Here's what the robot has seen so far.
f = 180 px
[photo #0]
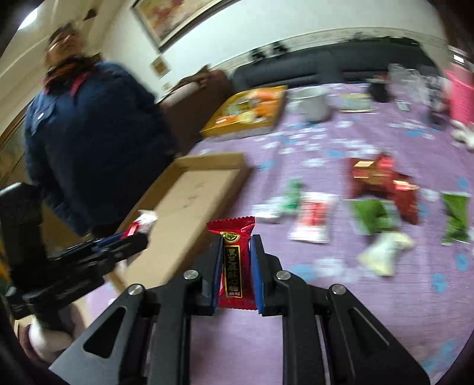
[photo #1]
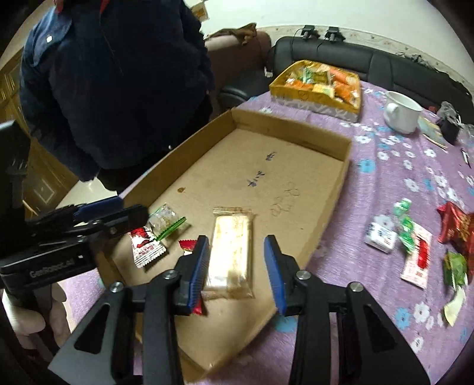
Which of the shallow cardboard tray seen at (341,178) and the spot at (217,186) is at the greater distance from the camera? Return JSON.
{"answer": "spot at (217,186)"}

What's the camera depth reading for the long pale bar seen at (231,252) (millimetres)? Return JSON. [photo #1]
{"answer_mm": 158}

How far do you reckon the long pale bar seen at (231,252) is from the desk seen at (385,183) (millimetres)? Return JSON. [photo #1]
{"answer_mm": 209}

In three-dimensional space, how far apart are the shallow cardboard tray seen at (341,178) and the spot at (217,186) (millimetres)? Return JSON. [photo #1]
{"answer_mm": 146}

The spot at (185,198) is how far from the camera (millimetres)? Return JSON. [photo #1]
{"answer_mm": 225}

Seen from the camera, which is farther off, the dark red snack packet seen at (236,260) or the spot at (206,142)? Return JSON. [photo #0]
{"answer": "spot at (206,142)"}

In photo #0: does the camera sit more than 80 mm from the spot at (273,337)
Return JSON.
{"answer": true}

